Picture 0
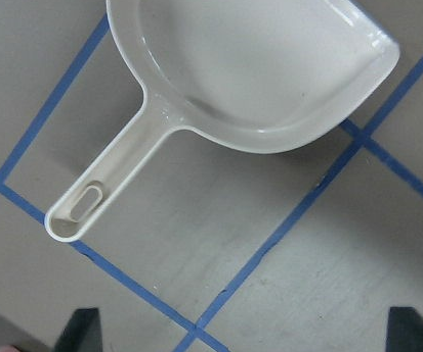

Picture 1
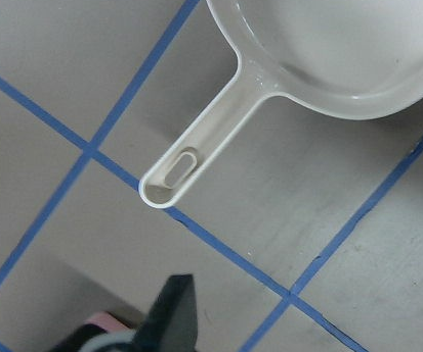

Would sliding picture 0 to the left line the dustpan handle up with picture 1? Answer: no
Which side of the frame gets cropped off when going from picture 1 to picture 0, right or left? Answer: left
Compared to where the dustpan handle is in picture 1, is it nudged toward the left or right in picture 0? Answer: left
